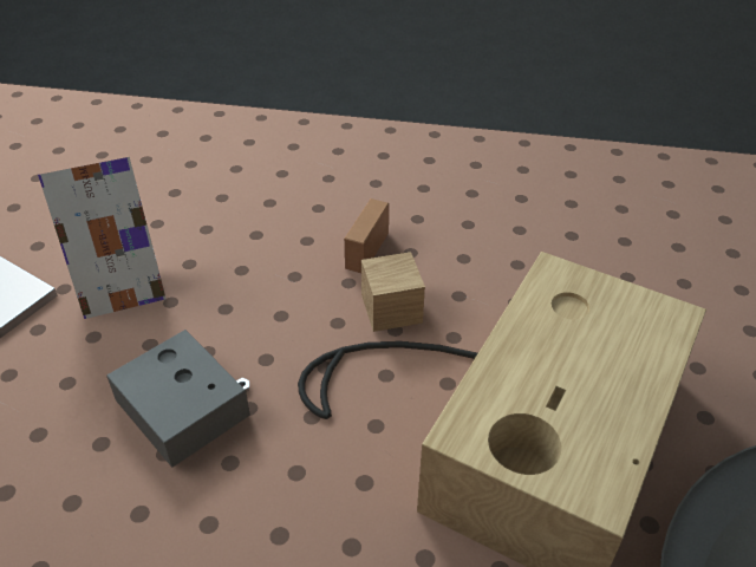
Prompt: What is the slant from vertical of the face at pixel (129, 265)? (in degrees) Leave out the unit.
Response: 16

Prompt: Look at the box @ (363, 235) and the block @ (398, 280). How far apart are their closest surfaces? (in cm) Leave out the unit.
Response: 2.4

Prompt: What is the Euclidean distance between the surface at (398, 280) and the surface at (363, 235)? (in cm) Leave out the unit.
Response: 6.5

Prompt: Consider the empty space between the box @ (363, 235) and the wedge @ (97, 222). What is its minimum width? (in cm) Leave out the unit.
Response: 15.0

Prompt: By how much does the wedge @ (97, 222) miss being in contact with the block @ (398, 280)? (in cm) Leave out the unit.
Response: 16.1

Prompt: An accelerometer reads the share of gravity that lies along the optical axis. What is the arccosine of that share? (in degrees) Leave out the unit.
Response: 46

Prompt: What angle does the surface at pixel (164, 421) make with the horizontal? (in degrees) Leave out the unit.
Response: 0

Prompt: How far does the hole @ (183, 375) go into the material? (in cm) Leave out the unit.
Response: 0.5

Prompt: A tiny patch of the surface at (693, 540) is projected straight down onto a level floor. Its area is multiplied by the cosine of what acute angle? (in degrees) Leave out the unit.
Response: 28

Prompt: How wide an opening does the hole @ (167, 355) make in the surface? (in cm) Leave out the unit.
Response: 1.4

